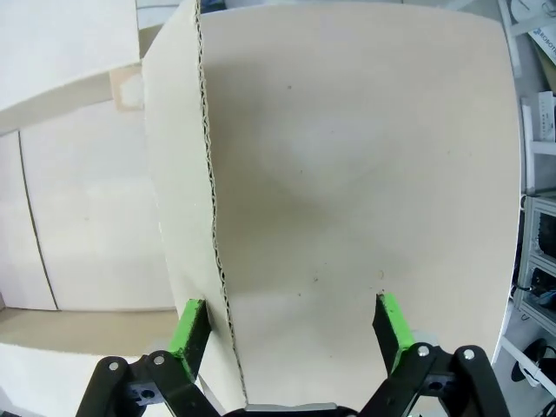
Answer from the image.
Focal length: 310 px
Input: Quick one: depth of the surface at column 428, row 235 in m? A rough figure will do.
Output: approx. 0.34 metres
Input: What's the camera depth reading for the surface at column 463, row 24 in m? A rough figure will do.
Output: approx. 0.28 metres
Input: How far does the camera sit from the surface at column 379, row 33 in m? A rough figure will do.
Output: approx. 0.29 metres
